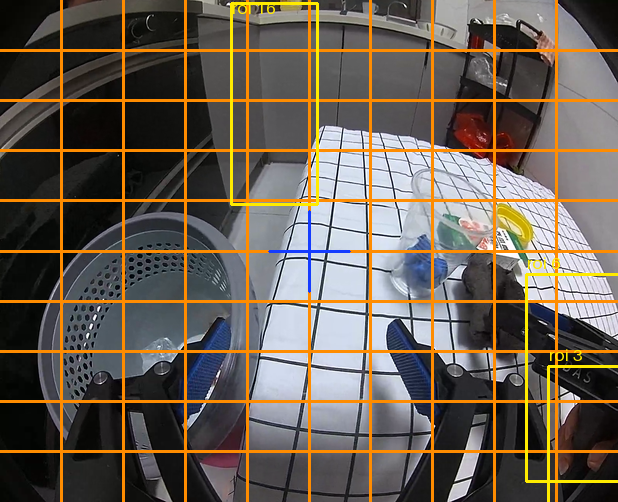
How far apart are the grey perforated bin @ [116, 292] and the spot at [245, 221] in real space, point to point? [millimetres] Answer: roughly 678 mm
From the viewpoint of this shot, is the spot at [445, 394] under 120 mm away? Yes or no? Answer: yes
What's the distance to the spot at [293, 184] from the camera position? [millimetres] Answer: roughly 1058 mm
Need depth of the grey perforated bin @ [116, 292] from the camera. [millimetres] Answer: roughly 243 mm
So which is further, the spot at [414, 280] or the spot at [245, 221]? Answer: the spot at [245, 221]
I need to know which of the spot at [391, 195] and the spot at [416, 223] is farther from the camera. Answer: the spot at [391, 195]
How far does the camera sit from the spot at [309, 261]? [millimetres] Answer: roughly 215 mm
